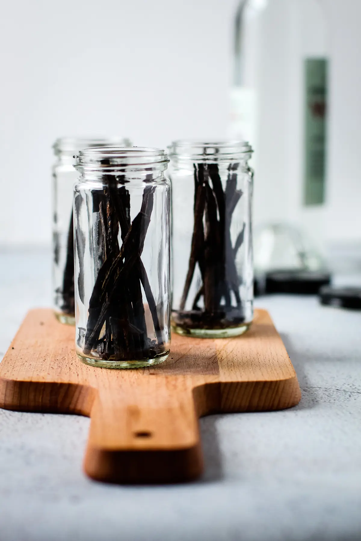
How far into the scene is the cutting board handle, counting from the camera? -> Looking through the camera, the cutting board handle is about 48 cm away.
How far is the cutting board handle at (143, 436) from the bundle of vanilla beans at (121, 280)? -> A straight line from the cutting board handle at (143, 436) to the bundle of vanilla beans at (121, 280) would be 12 cm long.
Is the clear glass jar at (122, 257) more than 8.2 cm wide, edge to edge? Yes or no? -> No.
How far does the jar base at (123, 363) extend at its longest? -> The longest visible dimension of the jar base at (123, 363) is 5 cm.
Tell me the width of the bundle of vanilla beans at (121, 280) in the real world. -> The estimated width of the bundle of vanilla beans at (121, 280) is 4 cm.
